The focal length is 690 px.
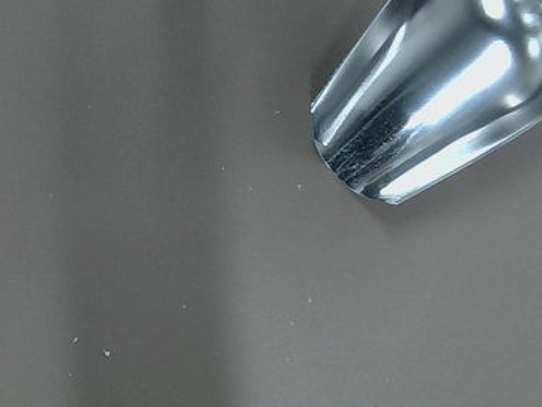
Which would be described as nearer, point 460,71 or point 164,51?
point 460,71

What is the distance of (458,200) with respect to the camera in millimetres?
381

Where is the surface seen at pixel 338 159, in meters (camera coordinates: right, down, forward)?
(0.037, -0.024, 0.377)

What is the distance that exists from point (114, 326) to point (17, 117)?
0.428 feet

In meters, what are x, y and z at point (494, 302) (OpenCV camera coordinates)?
(0.123, 0.054, 0.380)

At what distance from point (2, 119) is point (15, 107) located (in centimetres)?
1.0

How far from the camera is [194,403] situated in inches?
15.35

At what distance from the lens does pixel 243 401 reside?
38.8 centimetres

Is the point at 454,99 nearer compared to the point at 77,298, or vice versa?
the point at 454,99

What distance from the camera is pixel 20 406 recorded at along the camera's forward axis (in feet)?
1.297

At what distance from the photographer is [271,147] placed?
0.387 m

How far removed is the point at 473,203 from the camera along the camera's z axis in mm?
381

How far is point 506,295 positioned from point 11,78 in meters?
0.302

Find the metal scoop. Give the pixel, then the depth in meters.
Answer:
(454, 68), 0.359 meters

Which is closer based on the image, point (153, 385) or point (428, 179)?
point (428, 179)

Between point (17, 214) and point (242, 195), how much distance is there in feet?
0.422

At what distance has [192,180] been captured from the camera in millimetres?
389

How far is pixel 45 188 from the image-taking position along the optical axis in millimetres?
394
